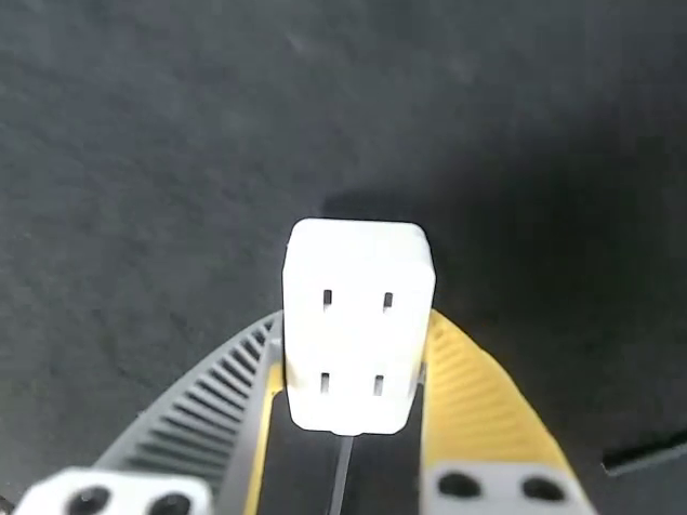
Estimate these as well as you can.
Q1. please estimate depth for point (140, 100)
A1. roughly 10.4 centimetres

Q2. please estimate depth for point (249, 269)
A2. roughly 12.7 centimetres

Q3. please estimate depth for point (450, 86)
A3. roughly 9.7 centimetres

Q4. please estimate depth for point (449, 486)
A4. roughly 7.7 centimetres

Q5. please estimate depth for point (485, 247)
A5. roughly 11.7 centimetres

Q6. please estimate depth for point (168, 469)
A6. roughly 7.9 centimetres

